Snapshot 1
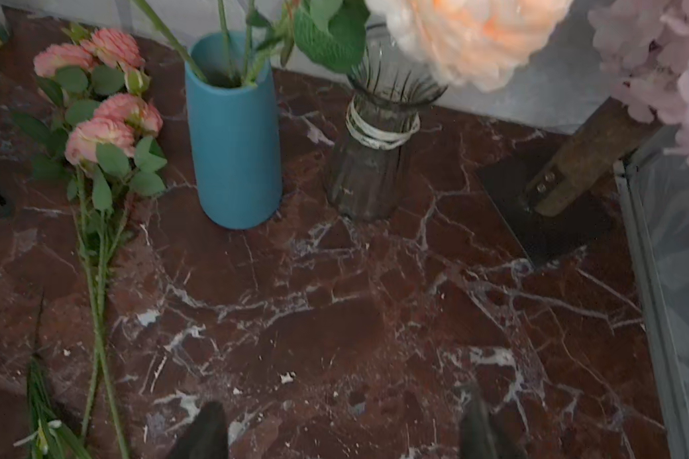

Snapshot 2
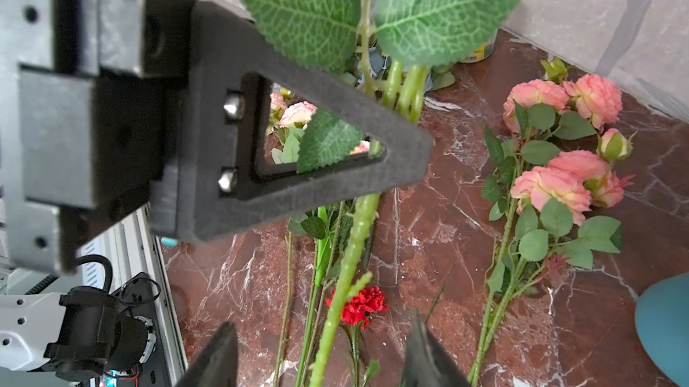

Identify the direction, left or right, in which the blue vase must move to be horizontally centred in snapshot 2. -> Left.
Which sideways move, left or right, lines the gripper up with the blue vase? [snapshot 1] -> Left.
